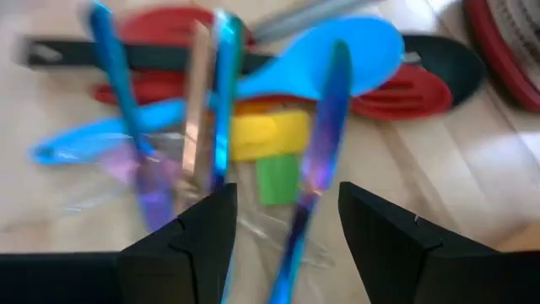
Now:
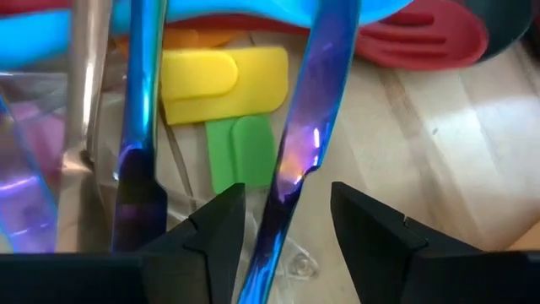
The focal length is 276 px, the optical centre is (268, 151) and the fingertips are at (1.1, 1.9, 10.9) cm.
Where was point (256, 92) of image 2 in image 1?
[287, 139]
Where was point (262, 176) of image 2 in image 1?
[292, 195]
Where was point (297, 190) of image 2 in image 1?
[312, 200]
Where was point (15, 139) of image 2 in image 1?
[152, 171]
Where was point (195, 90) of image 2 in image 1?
[250, 140]
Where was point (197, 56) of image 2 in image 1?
[251, 119]
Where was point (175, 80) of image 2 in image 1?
[239, 134]
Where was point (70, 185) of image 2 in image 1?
[179, 198]
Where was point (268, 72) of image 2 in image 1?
[296, 126]
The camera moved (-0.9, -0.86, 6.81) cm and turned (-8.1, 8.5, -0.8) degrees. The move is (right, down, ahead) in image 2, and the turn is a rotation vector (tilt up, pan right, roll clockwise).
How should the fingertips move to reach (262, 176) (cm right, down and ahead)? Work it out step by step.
Same point in image 1: (292, 195)
Lens distortion: small
With the camera's turn undone = (292, 195) rotated by (8.1, -8.5, 0.8) degrees = (251, 156)
Disparity in y = 156 - 176 = -20 px
Pixels from centre = 156 - 151 = 5 px
Depth = (focal length * move down - pixels from centre * move ahead) / disparity = (276 * (-0.86) - 5 * 6.81) / (-20) = (-237.36 - 34.05) / (-20) = -271.41 / (-20) = 13.6 cm
Right of the camera = (x - centre x) * depth / focal length = (262 - 268) * 13.6 / 276 = -0.3 cm
Down from the camera = (y - centre y) * depth / focal length = (176 - 151) * 13.6 / 276 = 1.2 cm
Offset = (right, down, depth) - fingertips = (-0.3, 1.2, 13.6) - (1.1, 1.9, 10.9) = (-1.4, -0.7, 2.7) cm
Between the fingers? no
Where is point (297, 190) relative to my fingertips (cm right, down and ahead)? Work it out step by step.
Same point in image 1: (312, 200)
Lens distortion: small
With the camera's turn undone = (312, 200) rotated by (8.1, -8.5, 0.8) degrees = (270, 160)
Disparity in y = 160 - 190 = -30 px
Pixels from centre = 160 - 151 = 9 px
Depth = (focal length * move down - pixels from centre * move ahead) / disparity = (276 * (-0.86) - 9 * 6.81) / (-30) = (-237.36 - 61.29) / (-30) = -298.65 / (-30) = 10.0 cm
Right of the camera = (x - centre x) * depth / focal length = (297 - 268) * 10.0 / 276 = 1.1 cm
Down from the camera = (y - centre y) * depth / focal length = (190 - 151) * 10.0 / 276 = 1.4 cm
Offset = (right, down, depth) - fingertips = (1.1, 1.4, 10.0) - (1.1, 1.9, 10.9) = (0.0, -0.5, -0.9) cm
Between the fingers? yes
